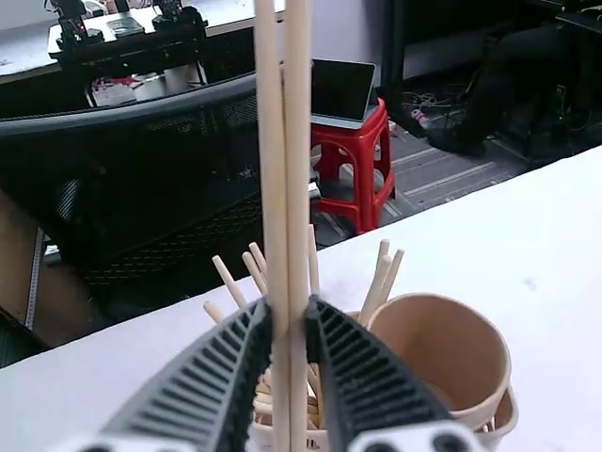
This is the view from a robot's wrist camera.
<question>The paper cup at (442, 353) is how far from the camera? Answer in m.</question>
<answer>0.265 m</answer>
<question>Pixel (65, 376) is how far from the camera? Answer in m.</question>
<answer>0.420 m</answer>
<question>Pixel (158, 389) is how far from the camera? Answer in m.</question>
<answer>0.089 m</answer>
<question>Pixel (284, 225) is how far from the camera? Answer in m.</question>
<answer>0.119 m</answer>
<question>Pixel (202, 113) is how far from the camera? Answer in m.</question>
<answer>0.526 m</answer>
